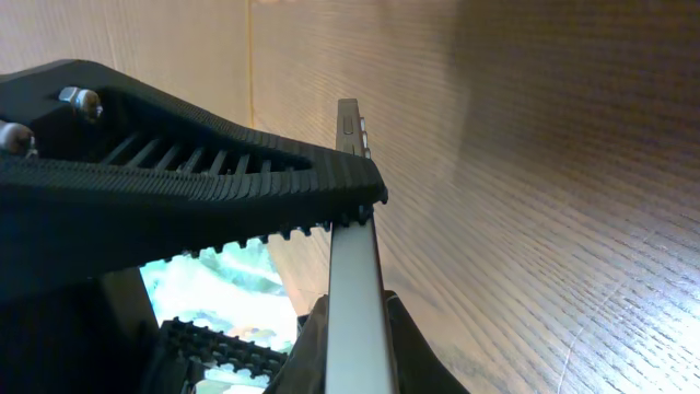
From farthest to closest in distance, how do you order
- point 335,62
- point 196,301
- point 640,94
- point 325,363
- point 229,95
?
point 196,301 → point 229,95 → point 335,62 → point 640,94 → point 325,363

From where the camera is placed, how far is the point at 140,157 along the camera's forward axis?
7.9 centimetres

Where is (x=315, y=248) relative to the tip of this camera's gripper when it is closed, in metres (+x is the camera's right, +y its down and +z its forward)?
(-0.038, 0.031, 0.344)

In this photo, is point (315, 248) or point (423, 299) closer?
point (423, 299)

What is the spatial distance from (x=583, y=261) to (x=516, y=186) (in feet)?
0.132

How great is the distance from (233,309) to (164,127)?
0.919 metres

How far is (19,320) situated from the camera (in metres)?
0.083

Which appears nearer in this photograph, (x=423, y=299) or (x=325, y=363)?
(x=325, y=363)

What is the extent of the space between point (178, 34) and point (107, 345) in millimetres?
606

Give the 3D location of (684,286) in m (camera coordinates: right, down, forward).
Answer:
(0.103, 0.028, 0.108)

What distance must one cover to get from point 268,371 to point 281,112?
1.385 ft

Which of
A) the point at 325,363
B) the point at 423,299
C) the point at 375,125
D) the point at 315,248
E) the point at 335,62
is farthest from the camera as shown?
the point at 315,248

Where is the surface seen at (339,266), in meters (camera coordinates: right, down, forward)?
(-0.001, 0.015, 0.075)

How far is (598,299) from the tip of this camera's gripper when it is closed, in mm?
101

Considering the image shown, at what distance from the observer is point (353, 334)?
6.3 cm

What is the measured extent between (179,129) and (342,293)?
52 millimetres

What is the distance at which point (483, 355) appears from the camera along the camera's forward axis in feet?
0.625

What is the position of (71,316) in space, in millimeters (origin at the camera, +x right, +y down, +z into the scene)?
(-75, 33, 96)

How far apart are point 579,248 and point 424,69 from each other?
0.126 meters

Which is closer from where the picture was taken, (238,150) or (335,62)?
(238,150)

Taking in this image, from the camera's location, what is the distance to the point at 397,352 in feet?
0.213

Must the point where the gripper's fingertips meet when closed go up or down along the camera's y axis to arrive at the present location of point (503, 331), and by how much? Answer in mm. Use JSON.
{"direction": "down", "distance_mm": 33}

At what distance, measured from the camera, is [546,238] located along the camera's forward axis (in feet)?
0.484

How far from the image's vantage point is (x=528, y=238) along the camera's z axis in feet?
0.510

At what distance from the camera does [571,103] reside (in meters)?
0.132

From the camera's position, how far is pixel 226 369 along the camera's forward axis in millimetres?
125

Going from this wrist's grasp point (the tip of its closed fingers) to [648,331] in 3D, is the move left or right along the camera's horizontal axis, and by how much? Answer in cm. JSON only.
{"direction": "right", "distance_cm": 10.1}
